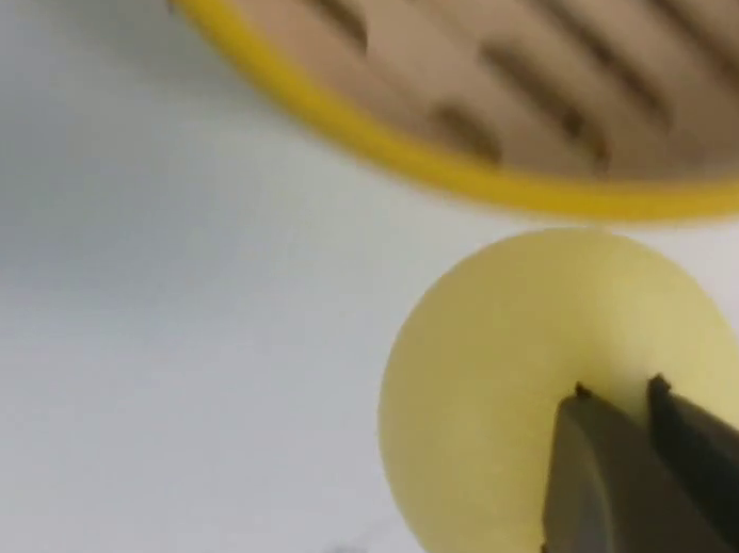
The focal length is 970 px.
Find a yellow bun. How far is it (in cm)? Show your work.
Location: (567, 309)
Endpoints: (406, 517), (687, 275)
Apparent size = √((687 − 406)² + (517 − 275)²) = 371 px
Physical size ≈ 5.0 cm
Distance from the camera = focal length × physical size / apparent size = 970 × 5.0 / 371 = 13.1 cm
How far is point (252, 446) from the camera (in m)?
0.255
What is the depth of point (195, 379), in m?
0.254
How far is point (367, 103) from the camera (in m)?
0.208
